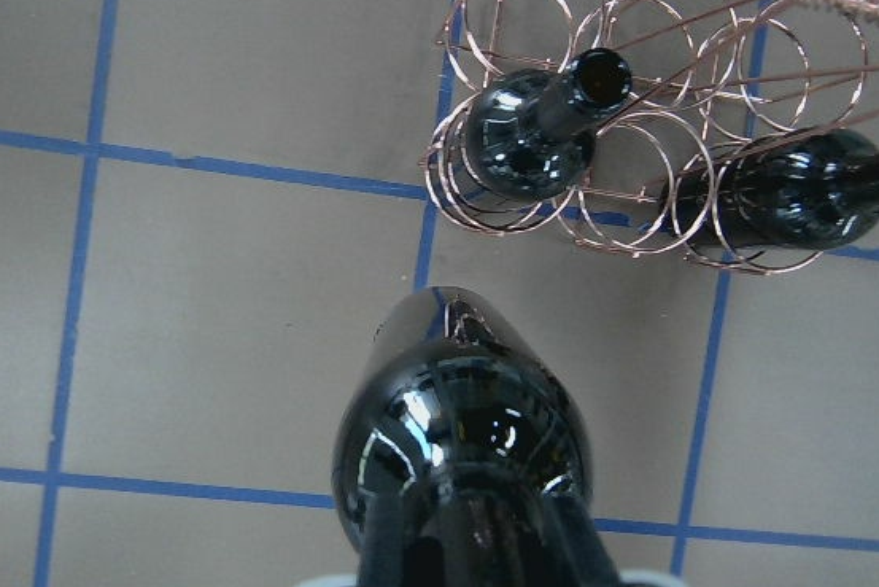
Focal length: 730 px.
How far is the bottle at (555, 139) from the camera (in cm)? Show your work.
Real size ≈ 6.2 cm
Endpoints: (534, 71), (569, 185)
Apparent size = √((569 - 534)² + (185 - 71)²) = 119 px
Distance = focal length × real size / apparent size = 730 × 6.2 / 119 = 38.0 cm
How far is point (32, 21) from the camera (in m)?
0.507
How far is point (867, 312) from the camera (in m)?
0.592
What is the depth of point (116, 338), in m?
0.527
